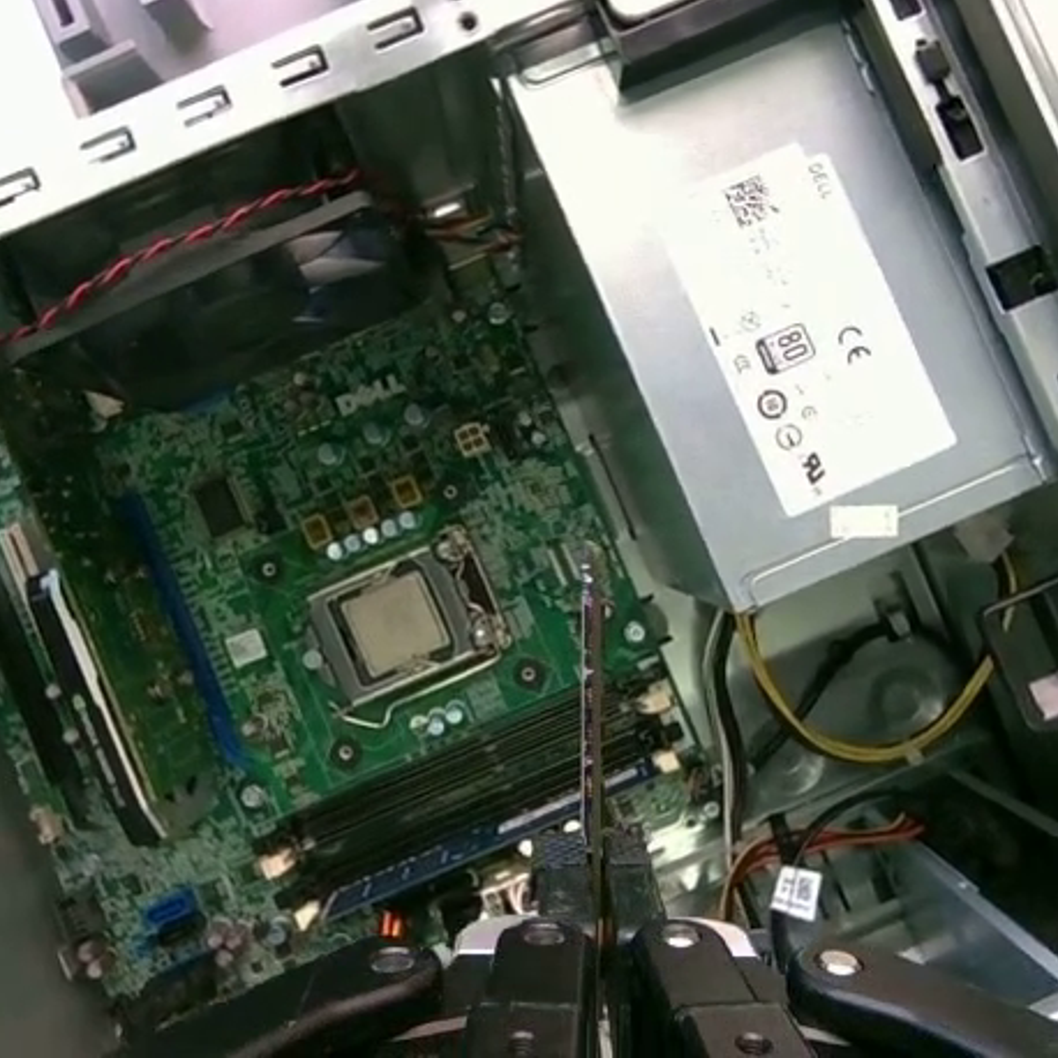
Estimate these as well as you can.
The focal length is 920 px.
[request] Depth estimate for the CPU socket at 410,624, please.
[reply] Approximately 13 in.
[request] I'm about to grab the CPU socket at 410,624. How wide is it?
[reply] Approximately 3 in.
